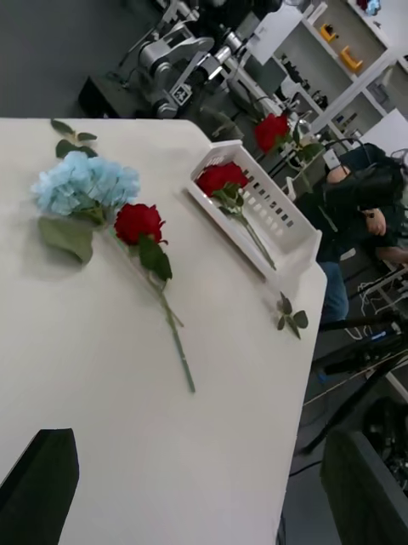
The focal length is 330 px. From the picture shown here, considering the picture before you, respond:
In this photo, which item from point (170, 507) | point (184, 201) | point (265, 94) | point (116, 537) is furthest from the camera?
point (265, 94)

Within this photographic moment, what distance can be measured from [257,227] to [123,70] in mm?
2928

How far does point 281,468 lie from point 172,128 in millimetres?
908

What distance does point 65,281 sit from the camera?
44.6cm

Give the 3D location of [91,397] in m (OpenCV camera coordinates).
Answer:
(-0.126, 0.142, 0.379)

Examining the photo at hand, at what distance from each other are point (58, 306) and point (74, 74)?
266.8 cm

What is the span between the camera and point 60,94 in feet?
7.193

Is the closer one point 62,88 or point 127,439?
point 127,439

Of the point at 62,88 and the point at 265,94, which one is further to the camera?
the point at 265,94

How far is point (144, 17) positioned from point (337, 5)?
274.9 centimetres

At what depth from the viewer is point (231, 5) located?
1.861 meters

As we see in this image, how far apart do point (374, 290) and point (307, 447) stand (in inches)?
114.10

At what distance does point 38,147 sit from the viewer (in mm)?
560

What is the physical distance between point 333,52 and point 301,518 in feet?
18.567

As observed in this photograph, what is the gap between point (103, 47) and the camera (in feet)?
10.228

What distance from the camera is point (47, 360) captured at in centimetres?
37.0

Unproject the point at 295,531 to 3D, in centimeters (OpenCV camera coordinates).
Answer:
(41.5, 115.5, 146.9)

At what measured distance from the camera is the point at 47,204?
0.485 m

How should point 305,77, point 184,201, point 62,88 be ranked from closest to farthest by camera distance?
point 184,201 < point 62,88 < point 305,77

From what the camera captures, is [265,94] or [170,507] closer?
[170,507]

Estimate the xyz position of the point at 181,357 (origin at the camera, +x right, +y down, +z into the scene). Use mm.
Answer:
(-31, 128, 504)

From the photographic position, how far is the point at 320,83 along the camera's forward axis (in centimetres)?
509.6

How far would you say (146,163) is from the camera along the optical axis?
77.3cm
